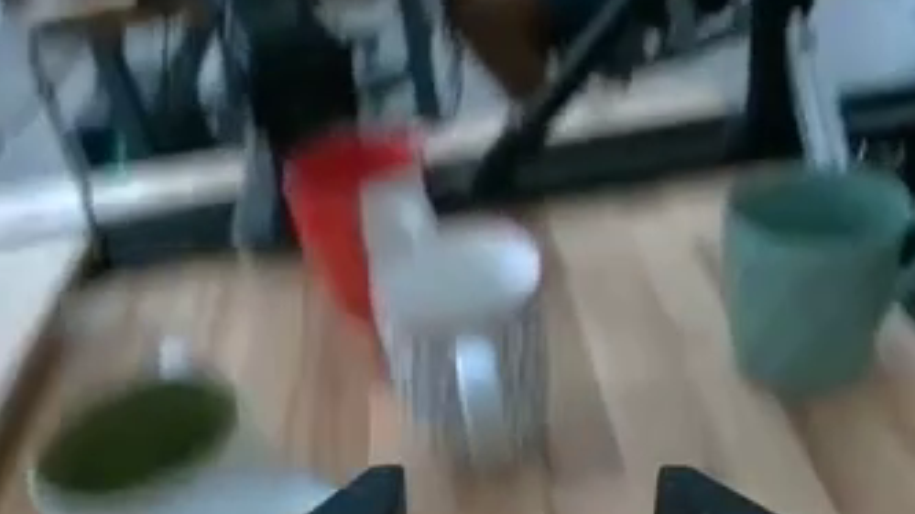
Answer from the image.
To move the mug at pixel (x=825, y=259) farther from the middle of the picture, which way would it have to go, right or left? right
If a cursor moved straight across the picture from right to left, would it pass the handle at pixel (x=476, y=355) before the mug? no
